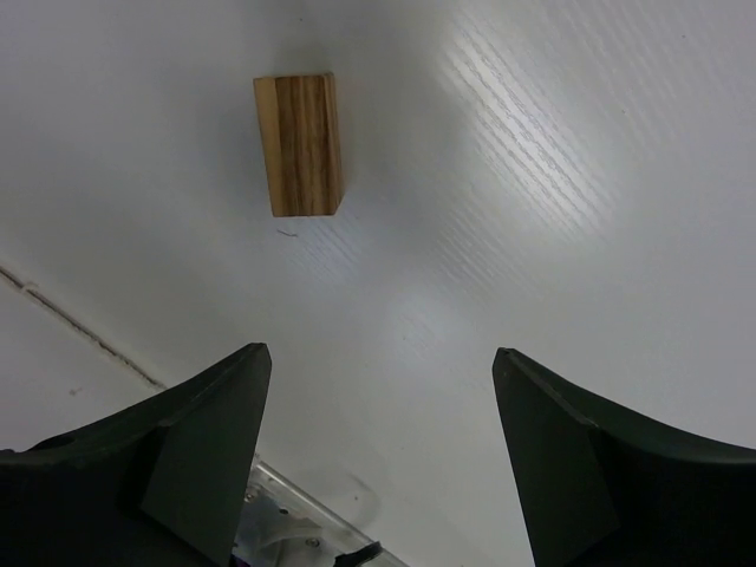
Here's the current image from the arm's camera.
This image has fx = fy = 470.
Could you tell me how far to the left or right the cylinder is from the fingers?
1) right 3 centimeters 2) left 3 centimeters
2)
